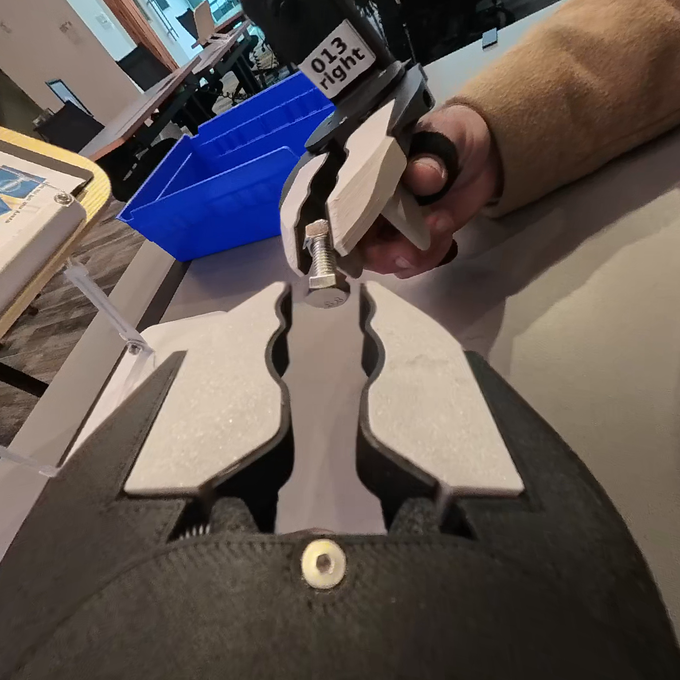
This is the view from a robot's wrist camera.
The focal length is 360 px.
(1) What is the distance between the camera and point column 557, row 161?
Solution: about 26.1cm
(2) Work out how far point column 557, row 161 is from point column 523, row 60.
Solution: about 7.4cm
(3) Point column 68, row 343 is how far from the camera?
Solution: about 244.0cm
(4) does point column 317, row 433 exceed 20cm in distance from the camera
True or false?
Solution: true
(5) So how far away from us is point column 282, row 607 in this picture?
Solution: about 4.7cm
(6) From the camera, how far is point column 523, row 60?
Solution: about 24.2cm
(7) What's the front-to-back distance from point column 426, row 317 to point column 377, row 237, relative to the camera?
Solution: about 10.9cm
